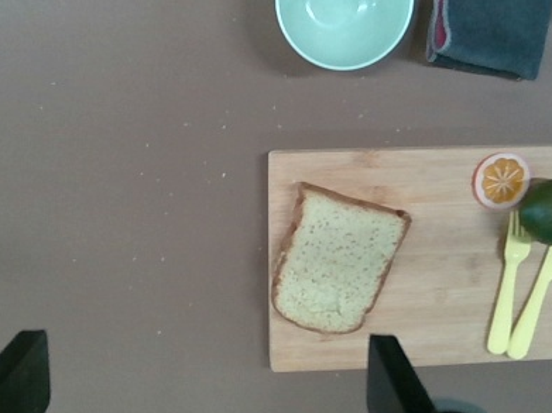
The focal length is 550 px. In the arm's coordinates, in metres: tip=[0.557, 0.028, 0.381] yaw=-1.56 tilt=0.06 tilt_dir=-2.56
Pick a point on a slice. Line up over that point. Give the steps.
Slice: pixel (340, 241)
Where the gripper would land: (221, 145)
Error right in the image ≈ 0.115 m
Error up in the image ≈ -0.093 m
Image right, in the arm's axes = (cos(yaw), sin(yaw)) = (cos(-1.56), sin(-1.56)) = (0.011, -1.000)
Image up, in the arm's axes = (-sin(yaw), cos(yaw)) = (1.000, 0.011)
Move = error right · image right + error up · image up = 0.115 · (0.011, -1.000) + (-0.093) · (1.000, 0.011) = (-0.092, -0.116) m
Goal = tip + move = (0.557, 0.028) + (-0.092, -0.116) = (0.465, -0.088) m
Length of the move = √((-0.092)² + (-0.116)²) = 0.148 m
Lined up already (within 0.02 m)? 0.148 ≥ 0.02, so no
